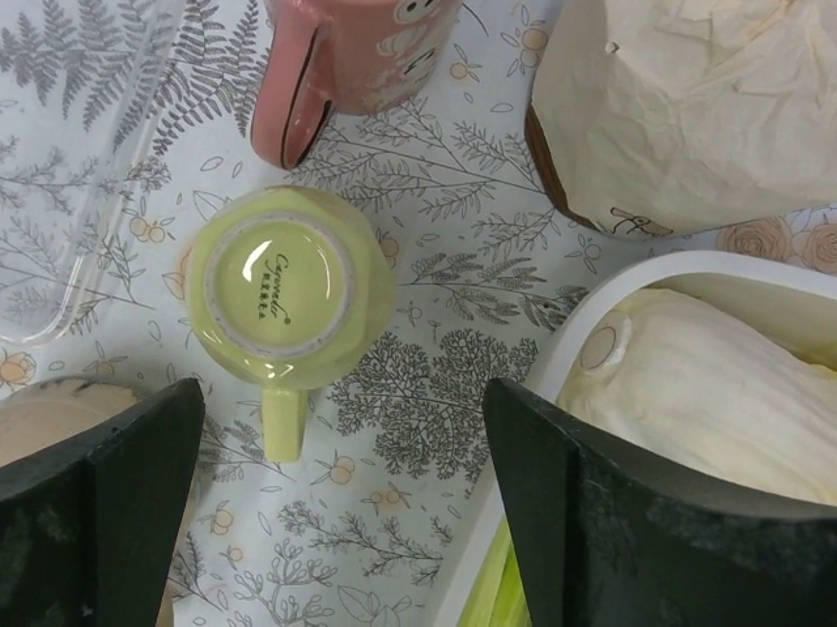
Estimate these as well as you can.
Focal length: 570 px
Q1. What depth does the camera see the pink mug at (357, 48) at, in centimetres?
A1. 20.9 cm

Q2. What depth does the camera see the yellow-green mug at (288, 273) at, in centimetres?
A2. 18.3 cm

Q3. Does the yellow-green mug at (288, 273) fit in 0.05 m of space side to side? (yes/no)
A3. No

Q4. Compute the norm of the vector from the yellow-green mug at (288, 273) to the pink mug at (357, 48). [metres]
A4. 0.093 m

